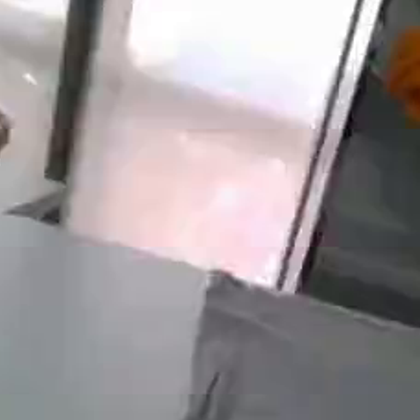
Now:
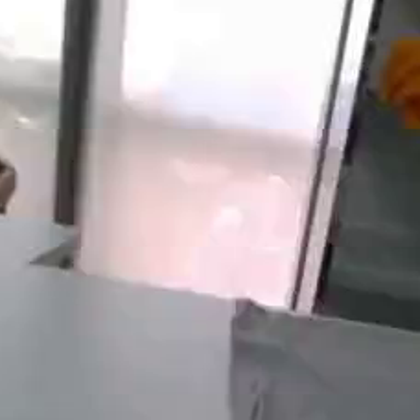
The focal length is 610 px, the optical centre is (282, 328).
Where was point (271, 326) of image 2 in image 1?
[246, 300]
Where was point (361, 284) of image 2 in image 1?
[348, 272]
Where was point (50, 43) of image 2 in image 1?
[58, 0]
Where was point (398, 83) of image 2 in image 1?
[403, 72]
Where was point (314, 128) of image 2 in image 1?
[317, 112]
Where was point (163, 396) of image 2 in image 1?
[123, 357]
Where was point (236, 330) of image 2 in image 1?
[210, 301]
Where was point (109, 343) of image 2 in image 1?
[76, 299]
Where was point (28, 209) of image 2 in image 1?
[19, 162]
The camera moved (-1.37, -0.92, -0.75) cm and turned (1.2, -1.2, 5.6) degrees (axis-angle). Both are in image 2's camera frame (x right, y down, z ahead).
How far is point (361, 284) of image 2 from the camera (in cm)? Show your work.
Match in image 1: (348, 272)
Lens distortion: small
Without the rotation = (348, 272) rotated by (-1.2, 1.2, -5.6) degrees = (356, 278)
Disparity in y = 278 - 284 = -6 px, too small to triangulate
Depth ≈ 116.8 cm
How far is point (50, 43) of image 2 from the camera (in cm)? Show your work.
Match in image 1: (58, 0)
Lens distortion: small
Without the rotation = (58, 0) rotated by (-1.2, 1.2, -5.6) degrees = (45, 41)
Disparity in x = 45 - 50 = -5 px, too small to triangulate
Depth ≈ 161.6 cm
